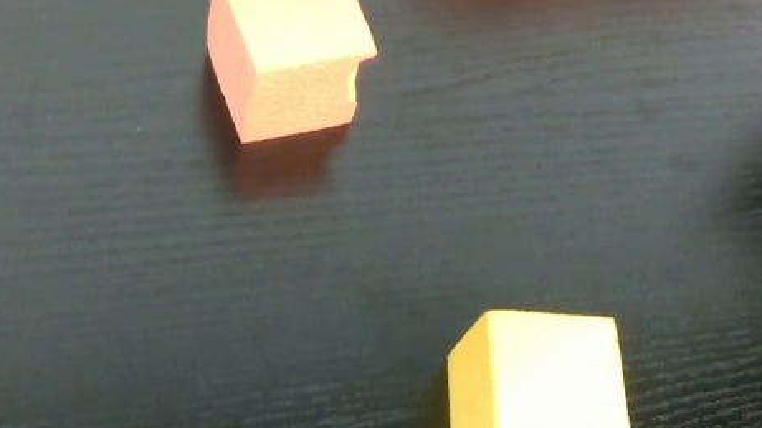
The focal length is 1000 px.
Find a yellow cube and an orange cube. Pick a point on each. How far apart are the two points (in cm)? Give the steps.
Yellow cube: pixel (539, 413), depth ≈ 25.4 cm
Orange cube: pixel (290, 40), depth ≈ 28.4 cm
Difference across the image ≈ 12.3 cm
Depth difference = 28.4 - 25.4 = 3.0 cm
Straight-line distance = √(difference across the image² + depth difference²) = √(12.3² + 3.0²) = 12.7 cm
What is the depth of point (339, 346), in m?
0.290
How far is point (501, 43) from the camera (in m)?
0.351
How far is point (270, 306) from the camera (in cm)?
29.1
